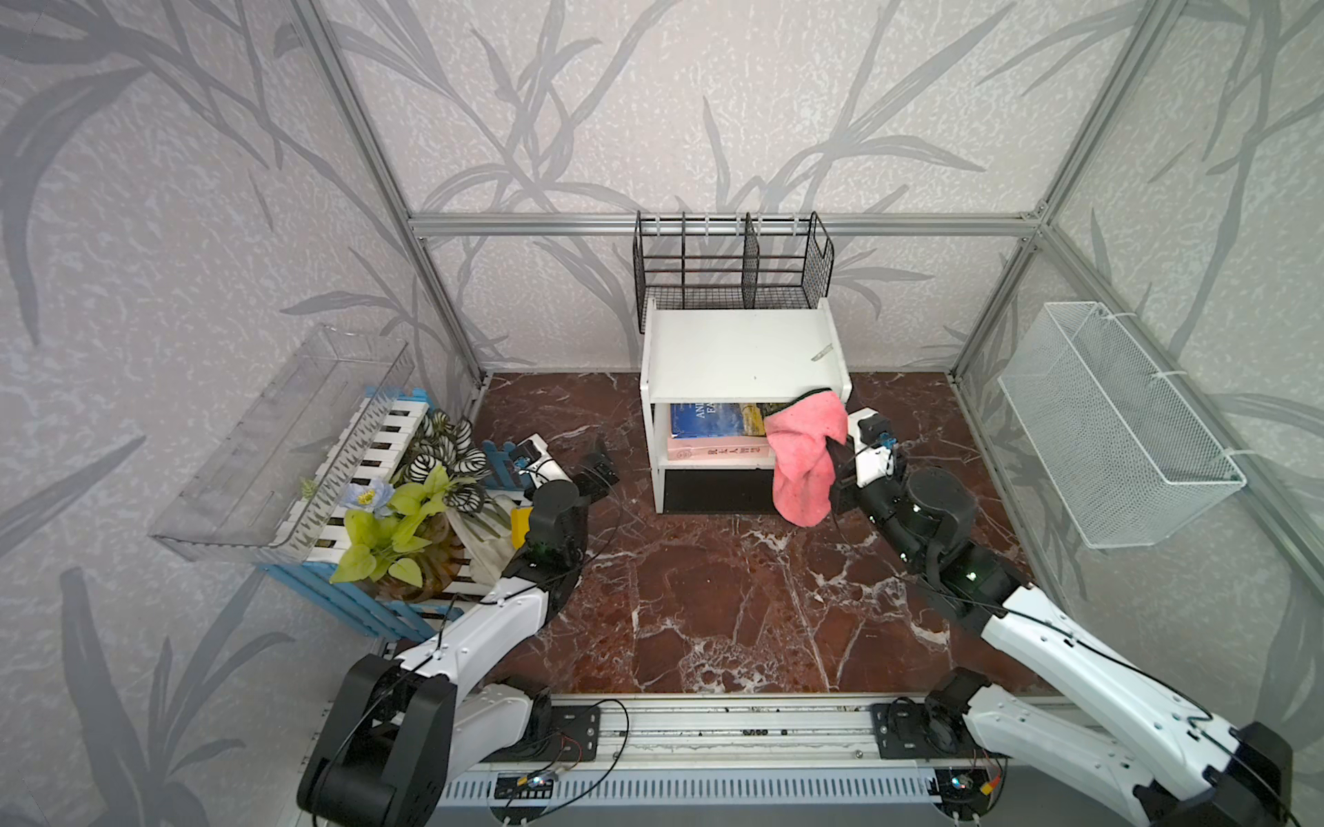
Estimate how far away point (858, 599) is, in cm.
88.8
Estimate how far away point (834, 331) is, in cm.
77.8
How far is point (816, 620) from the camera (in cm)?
86.3
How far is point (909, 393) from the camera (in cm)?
119.4
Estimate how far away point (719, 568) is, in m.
0.92
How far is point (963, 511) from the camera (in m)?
0.51
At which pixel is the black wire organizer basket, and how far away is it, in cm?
(786, 258), 104.8 cm
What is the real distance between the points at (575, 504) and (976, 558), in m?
0.47
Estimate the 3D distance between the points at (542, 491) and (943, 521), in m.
0.47
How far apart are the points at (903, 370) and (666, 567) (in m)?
0.78
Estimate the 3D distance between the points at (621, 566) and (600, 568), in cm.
3.7
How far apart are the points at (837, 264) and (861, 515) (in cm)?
60.9
